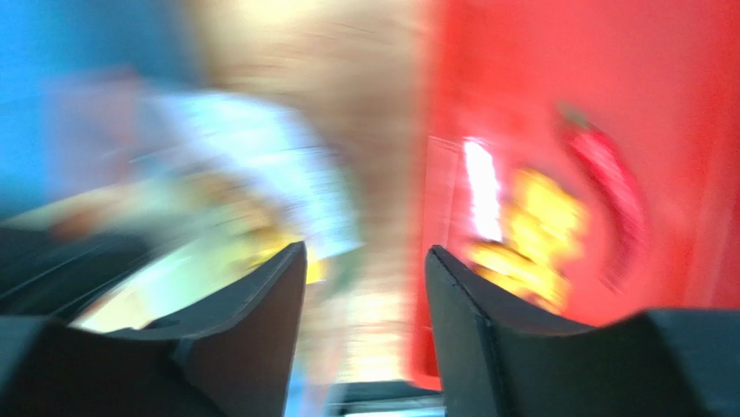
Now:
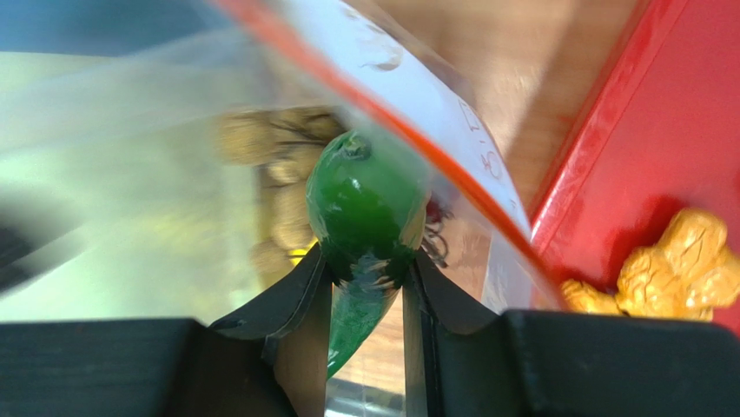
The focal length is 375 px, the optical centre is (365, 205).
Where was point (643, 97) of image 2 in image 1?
[483, 117]
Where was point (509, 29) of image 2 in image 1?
[391, 100]
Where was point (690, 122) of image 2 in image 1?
[517, 124]
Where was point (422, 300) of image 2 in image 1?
on the gripper
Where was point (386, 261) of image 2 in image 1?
moved
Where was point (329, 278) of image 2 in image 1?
on the gripper
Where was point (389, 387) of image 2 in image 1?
[394, 377]
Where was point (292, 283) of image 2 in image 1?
on the gripper
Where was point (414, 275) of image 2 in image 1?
on the gripper
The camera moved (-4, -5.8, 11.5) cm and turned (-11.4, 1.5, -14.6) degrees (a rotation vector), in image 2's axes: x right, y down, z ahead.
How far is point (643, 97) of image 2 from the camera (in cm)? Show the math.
In image 1: (483, 117)
Lens distortion: small
Corrected for the turn = (483, 117) rotated by (11.4, -1.5, 14.6) degrees = (508, 70)
Parallax in x = 508 - 643 = -135 px
Pixels from centre = 508 - 365 = 143 px
Depth = (focal length * move right - pixels from centre * move ahead) / parallax = (375 * (-4) - 143 * 11.5) / (-135) = (-1500 - 1644.5) / (-135) = -3144.5 / (-135) = 23.3 cm
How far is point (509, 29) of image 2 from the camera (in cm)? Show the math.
In image 1: (391, 100)
Lens distortion: small
Corrected for the turn = (391, 100) rotated by (11.4, -1.5, 14.6) degrees = (420, 25)
Parallax in x = 420 - 509 = -89 px
Pixels from centre = 420 - 365 = 55 px
Depth = (focal length * move right - pixels from centre * move ahead) / parallax = (375 * (-4) - 55 * 11.5) / (-89) = (-1500 - 632.5) / (-89) = -2132.5 / (-89) = 24.0 cm
